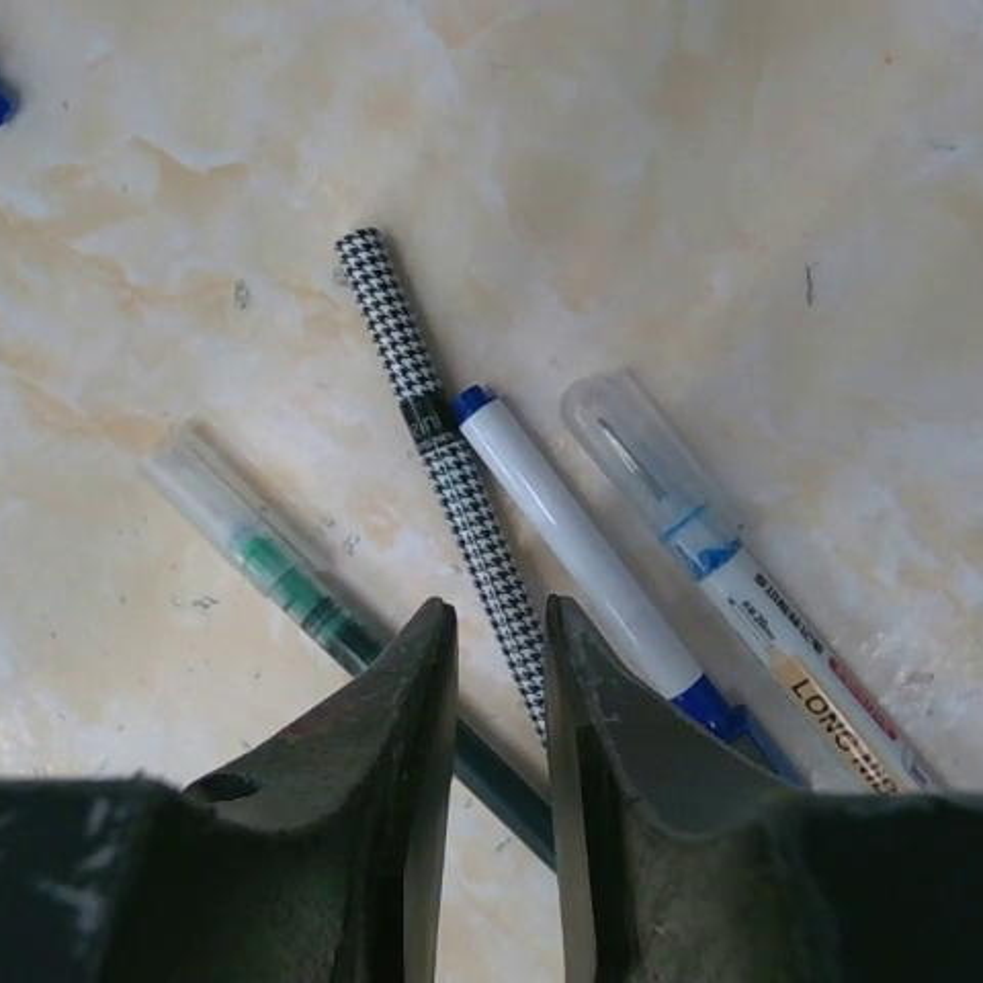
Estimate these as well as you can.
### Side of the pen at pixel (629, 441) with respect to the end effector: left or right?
right

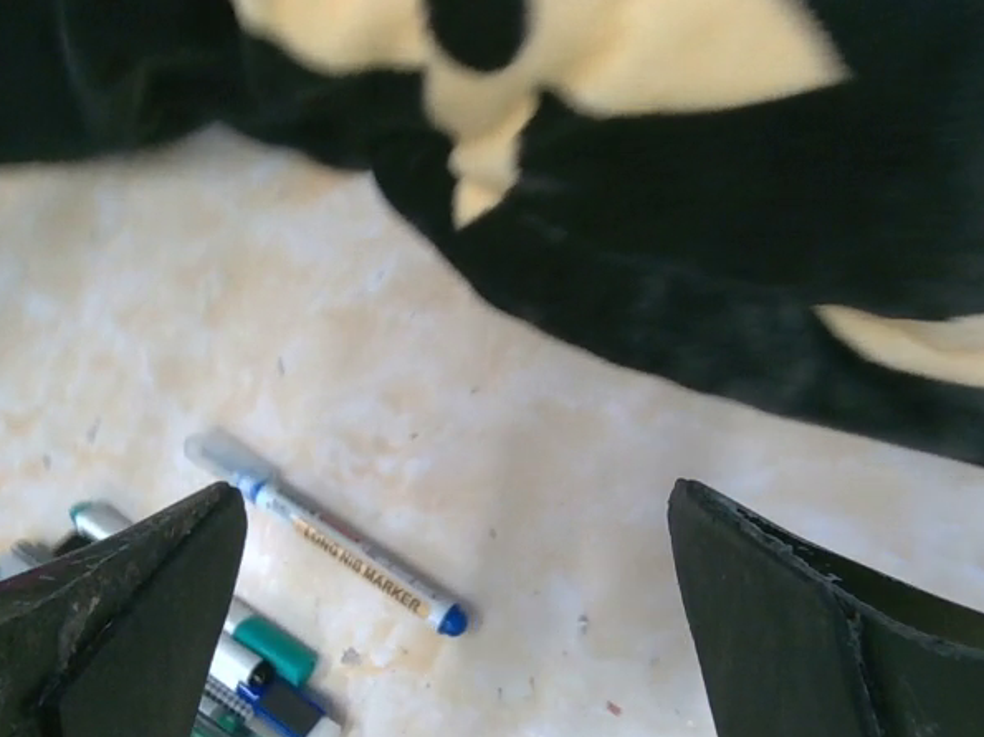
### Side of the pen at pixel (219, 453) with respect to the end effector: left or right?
left

